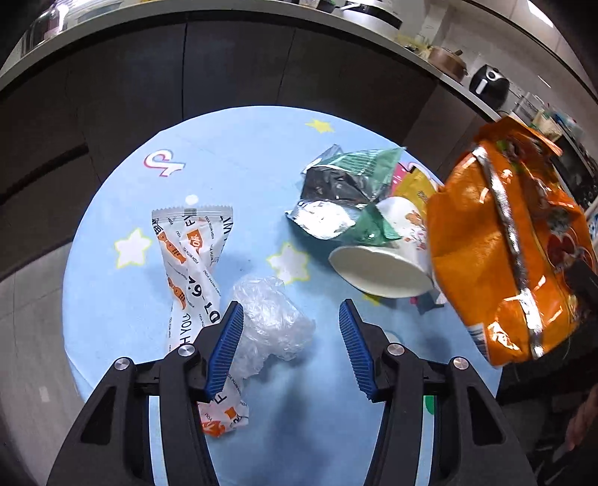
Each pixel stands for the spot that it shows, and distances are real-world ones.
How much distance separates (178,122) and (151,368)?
2.464 feet

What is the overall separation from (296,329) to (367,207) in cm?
9.4

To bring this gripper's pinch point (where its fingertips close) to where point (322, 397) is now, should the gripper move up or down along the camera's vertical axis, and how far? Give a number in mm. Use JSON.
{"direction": "down", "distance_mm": 66}

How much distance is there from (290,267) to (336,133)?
259 mm

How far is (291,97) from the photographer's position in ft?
2.323

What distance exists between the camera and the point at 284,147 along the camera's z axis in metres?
0.274

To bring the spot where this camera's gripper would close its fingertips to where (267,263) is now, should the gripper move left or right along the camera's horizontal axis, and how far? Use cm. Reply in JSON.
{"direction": "left", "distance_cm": 2.1}

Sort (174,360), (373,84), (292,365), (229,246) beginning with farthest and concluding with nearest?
(373,84) → (229,246) → (292,365) → (174,360)

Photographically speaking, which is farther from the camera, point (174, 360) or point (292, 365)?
point (292, 365)

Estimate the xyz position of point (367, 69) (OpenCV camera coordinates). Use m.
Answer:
(0.312, -0.768, 0.704)

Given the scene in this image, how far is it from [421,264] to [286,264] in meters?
0.106

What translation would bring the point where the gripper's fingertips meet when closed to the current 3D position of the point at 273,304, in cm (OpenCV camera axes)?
(-1.1, -0.6, -0.7)

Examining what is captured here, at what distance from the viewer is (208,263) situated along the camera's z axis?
0.133m

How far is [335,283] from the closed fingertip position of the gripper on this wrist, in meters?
0.067

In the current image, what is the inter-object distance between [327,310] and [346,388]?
0.063m

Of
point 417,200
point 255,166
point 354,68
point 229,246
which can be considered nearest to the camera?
point 229,246

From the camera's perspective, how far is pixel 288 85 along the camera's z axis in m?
0.659

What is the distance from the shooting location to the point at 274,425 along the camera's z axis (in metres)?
0.117

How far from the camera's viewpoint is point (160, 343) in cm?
12.7

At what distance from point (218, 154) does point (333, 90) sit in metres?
0.787

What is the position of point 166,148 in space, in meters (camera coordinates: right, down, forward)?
(-0.154, -0.125, 0.227)

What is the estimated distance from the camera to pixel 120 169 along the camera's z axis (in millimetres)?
194

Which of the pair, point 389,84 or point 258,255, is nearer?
point 258,255

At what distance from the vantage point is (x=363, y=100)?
862mm

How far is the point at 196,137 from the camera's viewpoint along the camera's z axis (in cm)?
24.9

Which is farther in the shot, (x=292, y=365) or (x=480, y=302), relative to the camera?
(x=292, y=365)

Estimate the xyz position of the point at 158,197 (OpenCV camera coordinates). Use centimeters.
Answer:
(-12.9, -5.2, 18.8)
